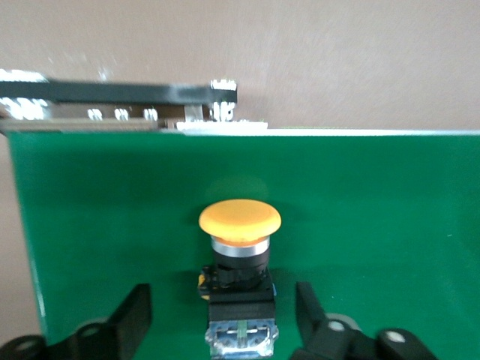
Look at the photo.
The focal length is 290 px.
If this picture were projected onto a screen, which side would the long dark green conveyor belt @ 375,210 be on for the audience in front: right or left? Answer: Right
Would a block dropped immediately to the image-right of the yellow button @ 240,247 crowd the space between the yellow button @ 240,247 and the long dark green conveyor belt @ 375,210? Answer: Yes
